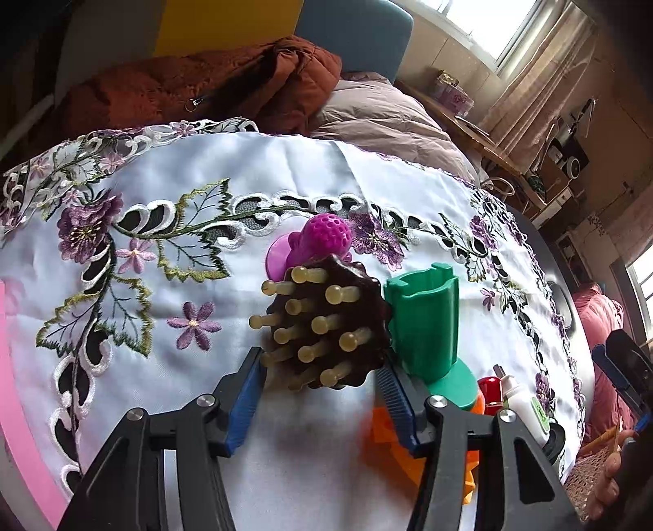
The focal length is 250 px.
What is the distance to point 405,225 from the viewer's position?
0.749ft

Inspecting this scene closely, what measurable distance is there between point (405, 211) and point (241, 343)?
0.669ft

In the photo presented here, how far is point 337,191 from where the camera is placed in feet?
0.701

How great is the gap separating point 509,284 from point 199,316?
0.345 metres

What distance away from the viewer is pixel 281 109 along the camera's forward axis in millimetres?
358

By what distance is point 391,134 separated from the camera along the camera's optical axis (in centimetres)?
38.2

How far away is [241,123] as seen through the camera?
0.811ft

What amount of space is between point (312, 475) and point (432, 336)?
0.298 feet

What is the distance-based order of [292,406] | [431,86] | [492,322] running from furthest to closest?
[431,86] → [492,322] → [292,406]

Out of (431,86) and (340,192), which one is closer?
(340,192)

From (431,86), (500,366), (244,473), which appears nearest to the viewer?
(244,473)

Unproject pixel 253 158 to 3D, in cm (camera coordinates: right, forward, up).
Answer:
(-6.2, 20.2, 11.6)

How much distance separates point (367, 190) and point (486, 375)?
206 mm

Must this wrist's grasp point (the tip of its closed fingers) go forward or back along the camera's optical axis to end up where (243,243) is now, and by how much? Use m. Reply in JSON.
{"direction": "forward", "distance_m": 0.024}

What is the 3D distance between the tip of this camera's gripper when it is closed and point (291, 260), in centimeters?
5.5

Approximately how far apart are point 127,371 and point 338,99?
542 millimetres

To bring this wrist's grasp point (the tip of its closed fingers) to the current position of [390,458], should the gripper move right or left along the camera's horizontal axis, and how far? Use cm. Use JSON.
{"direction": "right", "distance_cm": 4.1}

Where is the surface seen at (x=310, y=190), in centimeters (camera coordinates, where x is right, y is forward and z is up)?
(-0.9, 20.3, 8.1)

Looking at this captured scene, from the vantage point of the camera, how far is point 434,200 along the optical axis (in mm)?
281

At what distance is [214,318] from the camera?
0.411 feet

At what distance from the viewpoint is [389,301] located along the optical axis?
102 mm

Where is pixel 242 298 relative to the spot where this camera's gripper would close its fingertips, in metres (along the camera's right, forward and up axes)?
(-0.044, 0.006, 0.028)

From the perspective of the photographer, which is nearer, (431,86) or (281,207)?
(281,207)

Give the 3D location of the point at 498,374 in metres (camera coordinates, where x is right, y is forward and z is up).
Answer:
(0.158, 0.173, -0.079)

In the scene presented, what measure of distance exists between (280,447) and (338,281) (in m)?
0.086

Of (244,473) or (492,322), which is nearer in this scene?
(244,473)

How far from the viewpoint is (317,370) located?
106 millimetres
